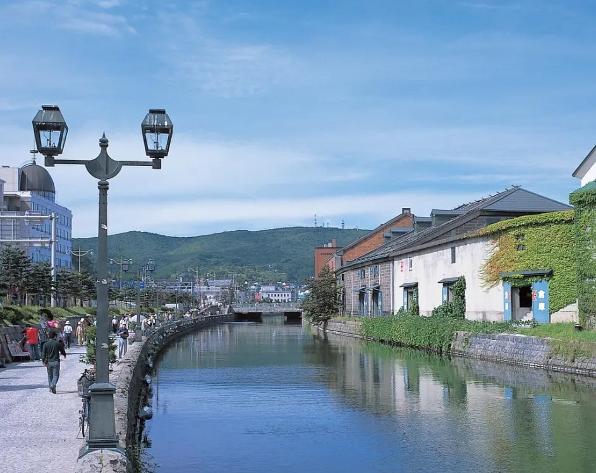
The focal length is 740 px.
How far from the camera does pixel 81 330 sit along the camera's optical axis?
41610mm

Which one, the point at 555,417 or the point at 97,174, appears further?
the point at 555,417

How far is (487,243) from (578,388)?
17.6 m

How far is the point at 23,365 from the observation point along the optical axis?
27087 mm

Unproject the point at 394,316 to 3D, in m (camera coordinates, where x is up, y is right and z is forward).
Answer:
(-5.52, 6.67, 50.55)

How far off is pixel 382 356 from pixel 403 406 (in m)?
18.0

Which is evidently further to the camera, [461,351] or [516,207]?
[516,207]

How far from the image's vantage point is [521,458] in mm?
13651

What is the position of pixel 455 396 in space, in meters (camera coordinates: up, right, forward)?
(-4.85, 4.78, 22.20)

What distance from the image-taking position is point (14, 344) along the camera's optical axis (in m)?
29.7

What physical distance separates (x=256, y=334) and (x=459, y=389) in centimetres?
4635

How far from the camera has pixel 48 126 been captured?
412 inches

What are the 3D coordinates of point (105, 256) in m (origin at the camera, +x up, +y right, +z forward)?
(-0.28, -2.68, 10.29)

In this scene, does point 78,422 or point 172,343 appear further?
point 172,343

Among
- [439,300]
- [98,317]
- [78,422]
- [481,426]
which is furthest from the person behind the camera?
[439,300]

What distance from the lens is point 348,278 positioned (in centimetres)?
7306

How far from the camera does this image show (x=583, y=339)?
26.6 metres

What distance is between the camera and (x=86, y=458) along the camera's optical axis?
30.3ft

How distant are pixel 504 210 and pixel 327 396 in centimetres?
2796

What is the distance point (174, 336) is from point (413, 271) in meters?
21.5

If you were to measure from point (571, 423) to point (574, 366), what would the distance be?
997cm

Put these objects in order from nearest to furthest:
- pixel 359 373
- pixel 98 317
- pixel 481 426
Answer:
1. pixel 98 317
2. pixel 481 426
3. pixel 359 373

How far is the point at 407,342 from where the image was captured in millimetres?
43590
